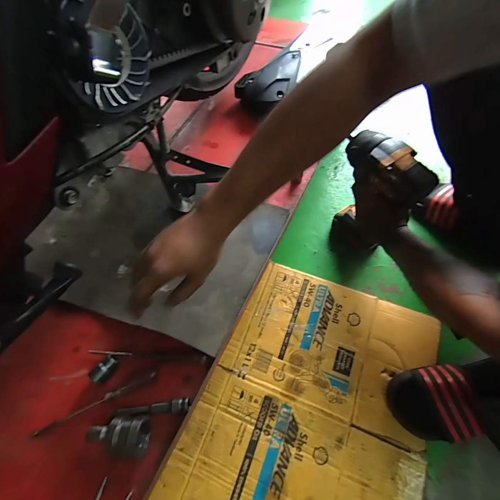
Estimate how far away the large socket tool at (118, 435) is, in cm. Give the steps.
Opposite edges: (85, 437), (150, 437)
Physical size across the line of sight ~ 9.2 cm
Apparent size = 150 - 85 = 65 px
Focal length ~ 270 px
Depth = focal length * physical size / apparent size = 270 * 9.2 / 65 = 38.2 cm
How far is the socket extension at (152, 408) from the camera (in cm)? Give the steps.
Opposite edges: (116, 410), (190, 404)
Physical size across the line of sight ~ 11.1 cm
Apparent size = sqrt((190 - 116)**2 + (410 - 404)**2) = 74 px
Depth = focal length * physical size / apparent size = 270 * 11.1 / 74 = 40.5 cm
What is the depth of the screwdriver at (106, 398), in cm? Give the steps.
Opposite edges: (33, 436), (157, 373)
Physical size across the line of sight ~ 21.6 cm
Apparent size = sqrt((157 - 33)**2 + (436 - 373)**2) = 139 px
Depth = focal length * physical size / apparent size = 270 * 21.6 / 139 = 42.0 cm
